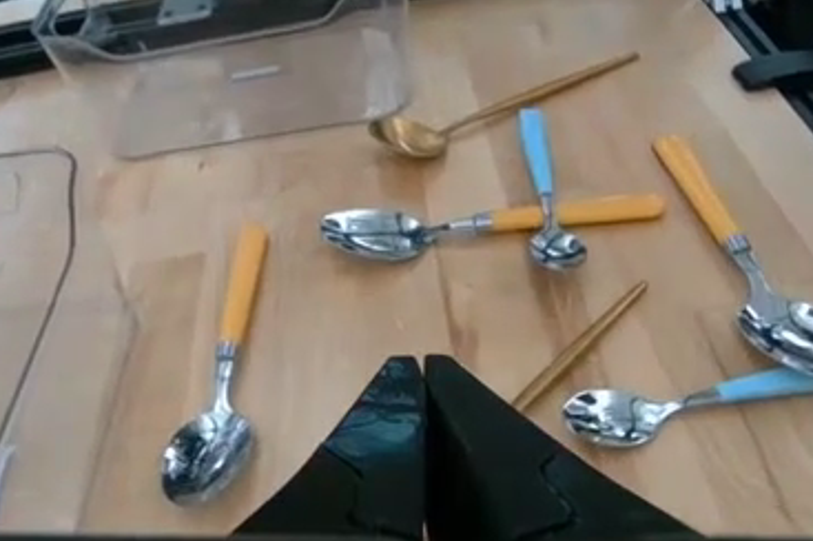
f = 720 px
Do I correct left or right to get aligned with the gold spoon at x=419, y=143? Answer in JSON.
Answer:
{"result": "right"}
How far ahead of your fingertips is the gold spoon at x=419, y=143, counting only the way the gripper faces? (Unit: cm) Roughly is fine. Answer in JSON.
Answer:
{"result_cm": 37}
